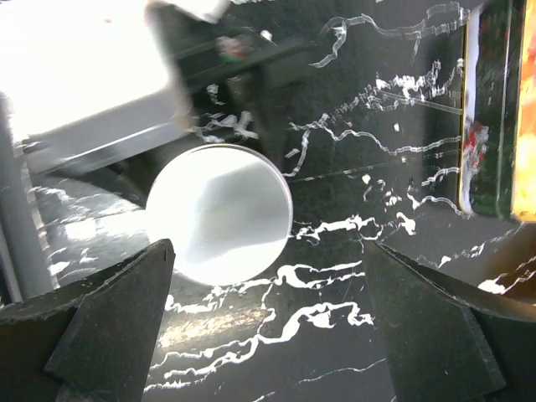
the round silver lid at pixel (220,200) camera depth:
19.0 centimeters.
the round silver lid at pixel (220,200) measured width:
8.4 centimeters.
